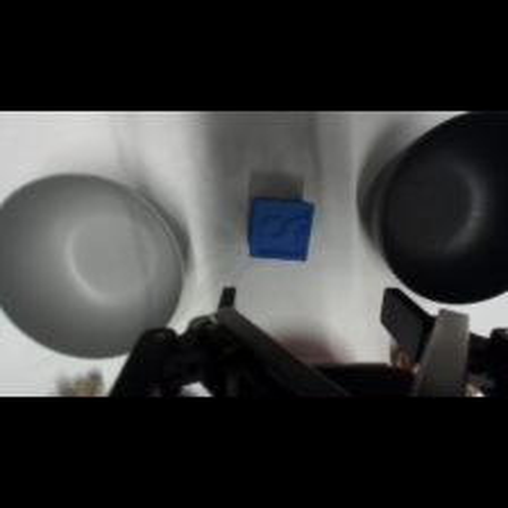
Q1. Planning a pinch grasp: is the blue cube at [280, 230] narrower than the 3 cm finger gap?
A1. No

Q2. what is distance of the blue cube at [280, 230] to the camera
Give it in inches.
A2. 10.2 in

